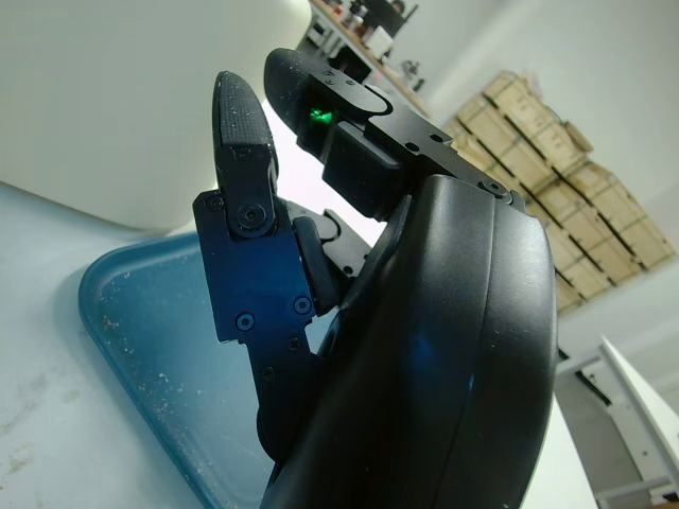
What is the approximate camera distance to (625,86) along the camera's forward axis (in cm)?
246.7

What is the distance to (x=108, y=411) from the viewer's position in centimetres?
14.7

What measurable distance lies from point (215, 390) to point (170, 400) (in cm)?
2.5

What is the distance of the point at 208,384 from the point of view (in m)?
0.181

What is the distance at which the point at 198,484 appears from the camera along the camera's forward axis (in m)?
0.146

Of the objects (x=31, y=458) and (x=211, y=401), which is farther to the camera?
(x=211, y=401)

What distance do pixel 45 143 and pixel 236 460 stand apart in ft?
0.632

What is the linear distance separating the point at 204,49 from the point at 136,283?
13.6 centimetres

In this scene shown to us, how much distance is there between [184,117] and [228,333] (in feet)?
0.453

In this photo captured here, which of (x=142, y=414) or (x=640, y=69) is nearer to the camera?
(x=142, y=414)

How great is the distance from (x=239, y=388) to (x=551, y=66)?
3461 mm

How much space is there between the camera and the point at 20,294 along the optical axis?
0.155 meters

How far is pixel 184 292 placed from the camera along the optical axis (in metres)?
0.209

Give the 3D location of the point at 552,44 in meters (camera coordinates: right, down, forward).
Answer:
(1.828, -1.671, 2.551)

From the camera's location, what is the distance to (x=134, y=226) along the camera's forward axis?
0.694 ft

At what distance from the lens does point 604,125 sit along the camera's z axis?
259.6 centimetres

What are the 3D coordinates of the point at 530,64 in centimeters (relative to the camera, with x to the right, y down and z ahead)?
(170.5, -155.2, 264.6)

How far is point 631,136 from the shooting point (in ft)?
8.358

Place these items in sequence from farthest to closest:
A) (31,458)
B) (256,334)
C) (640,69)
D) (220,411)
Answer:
(640,69)
(220,411)
(31,458)
(256,334)

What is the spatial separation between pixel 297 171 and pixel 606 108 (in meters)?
3.303

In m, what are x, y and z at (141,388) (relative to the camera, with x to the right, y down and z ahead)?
(-0.093, 0.070, 0.159)

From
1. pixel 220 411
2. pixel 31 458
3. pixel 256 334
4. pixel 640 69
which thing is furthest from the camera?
pixel 640 69

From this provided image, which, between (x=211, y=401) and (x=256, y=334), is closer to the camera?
(x=256, y=334)
